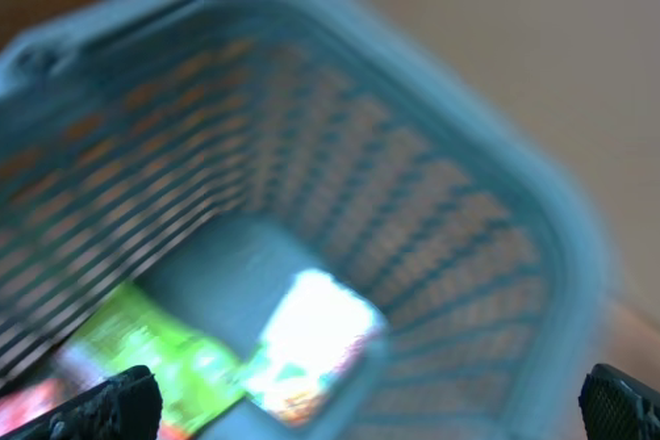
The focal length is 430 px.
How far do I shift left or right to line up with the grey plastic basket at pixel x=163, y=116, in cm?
13.2 cm to the left

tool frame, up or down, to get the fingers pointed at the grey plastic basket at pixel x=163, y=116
up

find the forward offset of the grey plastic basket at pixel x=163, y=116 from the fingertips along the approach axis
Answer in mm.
204 mm

